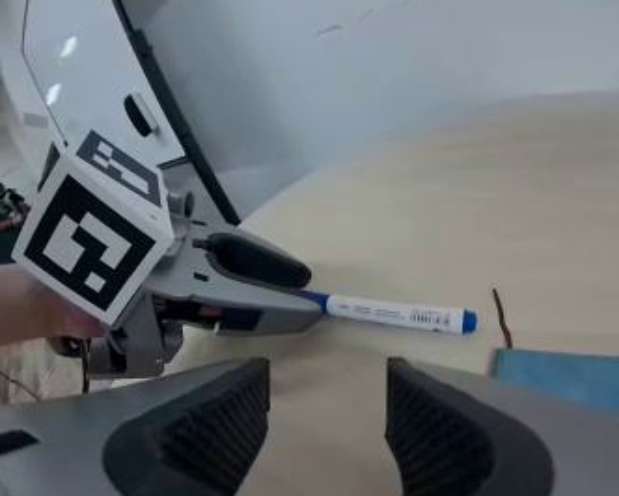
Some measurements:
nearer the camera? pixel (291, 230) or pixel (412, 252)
pixel (412, 252)
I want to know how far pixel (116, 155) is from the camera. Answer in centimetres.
12.9
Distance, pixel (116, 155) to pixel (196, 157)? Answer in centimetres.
61.1
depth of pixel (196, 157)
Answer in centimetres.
68.0
